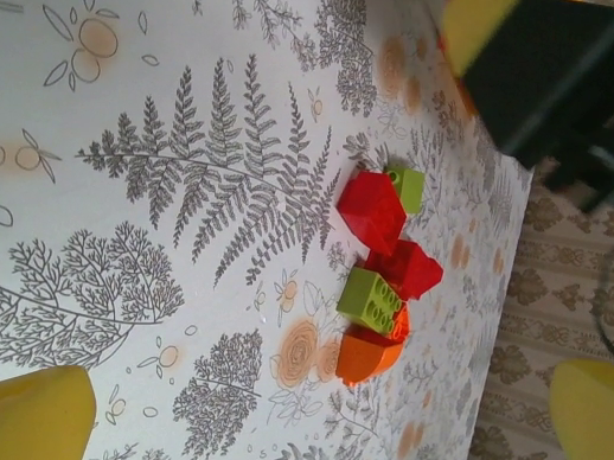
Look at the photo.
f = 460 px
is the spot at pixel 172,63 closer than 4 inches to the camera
No.
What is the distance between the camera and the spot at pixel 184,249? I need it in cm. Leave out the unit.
18.7
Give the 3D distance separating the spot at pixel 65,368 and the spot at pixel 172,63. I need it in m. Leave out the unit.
0.117
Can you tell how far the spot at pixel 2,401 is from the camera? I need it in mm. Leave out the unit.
77
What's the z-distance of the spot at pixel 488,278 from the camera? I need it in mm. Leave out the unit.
663
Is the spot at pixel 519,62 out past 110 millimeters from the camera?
Yes.
